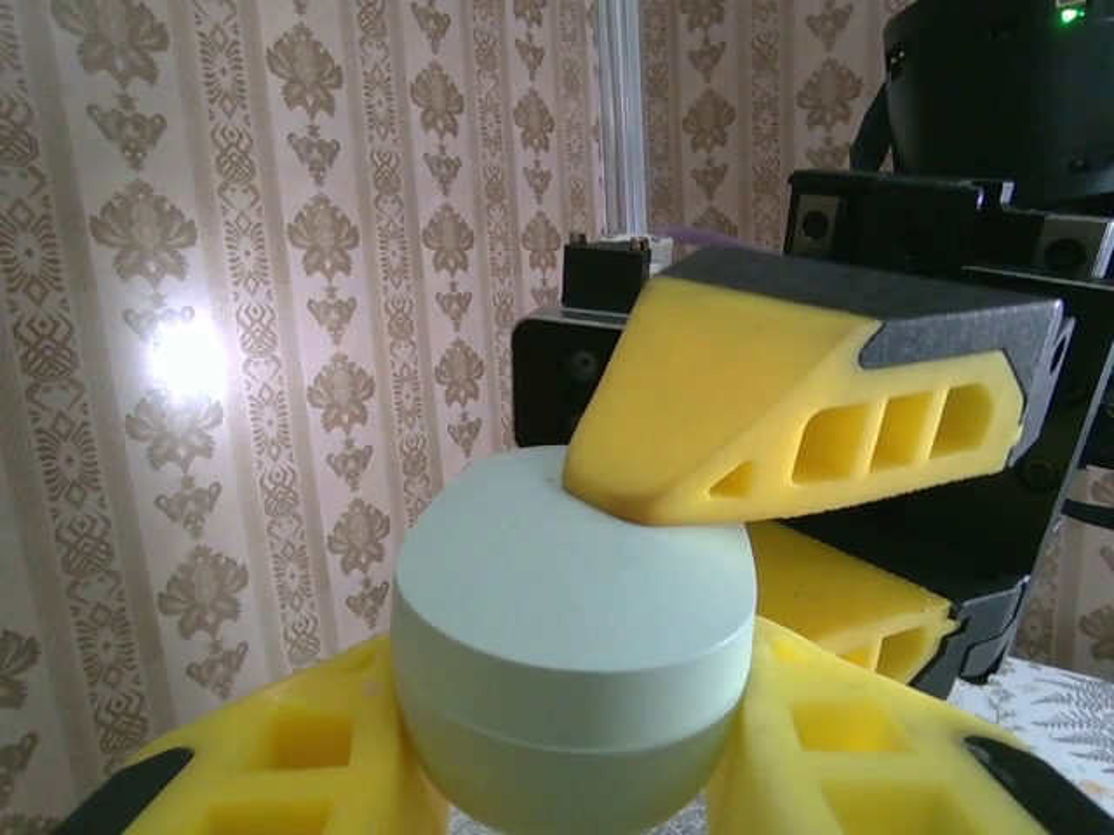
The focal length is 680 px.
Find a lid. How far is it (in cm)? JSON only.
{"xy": [559, 625], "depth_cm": 6.3}
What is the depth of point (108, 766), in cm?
48.0
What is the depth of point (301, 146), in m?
0.56
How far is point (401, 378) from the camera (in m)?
0.66
